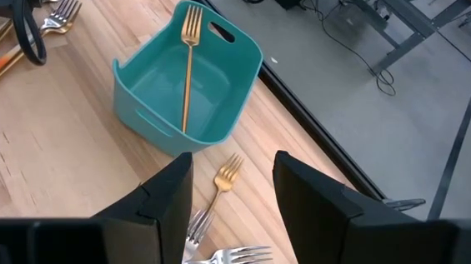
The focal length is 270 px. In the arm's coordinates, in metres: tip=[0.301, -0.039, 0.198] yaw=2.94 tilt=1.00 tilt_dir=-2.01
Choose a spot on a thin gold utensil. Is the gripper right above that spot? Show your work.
Thin gold utensil: at (191, 30)
Where the gripper would land: (146, 245)
Gap right in the picture ≈ 0.015 m
Gap up in the picture ≈ 0.280 m
Picture right, in the arm's axes = (cos(yaw), sin(yaw)) = (cos(2.94), sin(2.94)) = (-0.980, 0.200)
Picture up, in the arm's axes = (-sin(yaw), cos(yaw)) = (-0.200, -0.980)
Move = gap right × picture right + gap up × picture up = 0.015 × (-0.980, 0.200) + 0.280 × (-0.200, -0.980) = (-0.071, -0.271) m
Target = tip + move = (0.301, -0.039) + (-0.071, -0.271) = (0.230, -0.310) m
Length of the move = √((-0.071)² + (-0.271)²) = 0.280 m
Lined up (within 0.02 m)? 0.280 ≥ 0.02, so no
